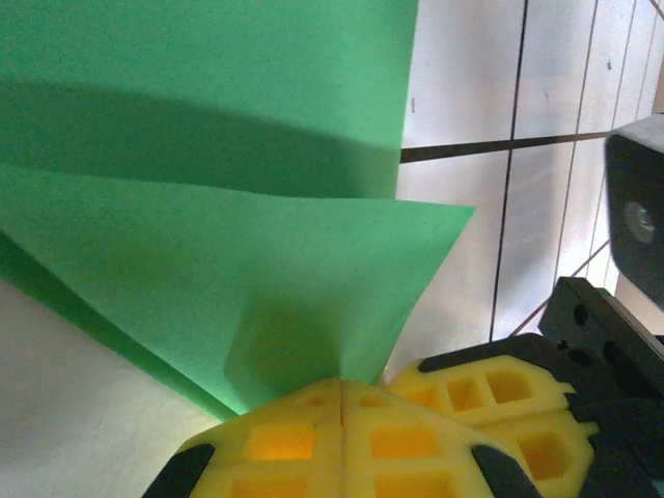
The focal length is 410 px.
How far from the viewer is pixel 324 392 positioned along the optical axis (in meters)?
0.083

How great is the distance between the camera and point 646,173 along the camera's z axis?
8.3 centimetres

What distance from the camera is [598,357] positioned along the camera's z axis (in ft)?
0.365

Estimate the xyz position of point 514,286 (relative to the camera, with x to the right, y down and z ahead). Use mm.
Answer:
(93, 18, 206)

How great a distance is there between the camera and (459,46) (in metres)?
0.124

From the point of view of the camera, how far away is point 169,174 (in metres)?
0.066

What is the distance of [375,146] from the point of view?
0.335 feet

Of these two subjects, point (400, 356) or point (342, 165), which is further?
point (400, 356)

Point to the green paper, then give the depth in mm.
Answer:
(208,260), 68 mm

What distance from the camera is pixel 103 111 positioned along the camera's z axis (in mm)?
57

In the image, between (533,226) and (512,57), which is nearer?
(512,57)

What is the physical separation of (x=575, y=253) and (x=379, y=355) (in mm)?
248

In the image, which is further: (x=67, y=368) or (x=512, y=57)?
(x=512, y=57)

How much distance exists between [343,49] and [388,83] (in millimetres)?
17

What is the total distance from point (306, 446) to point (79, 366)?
3.9cm

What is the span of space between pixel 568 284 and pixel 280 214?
106 millimetres

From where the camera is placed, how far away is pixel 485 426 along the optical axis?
100 mm

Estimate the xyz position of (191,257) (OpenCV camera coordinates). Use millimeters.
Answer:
(-22, 1, 66)
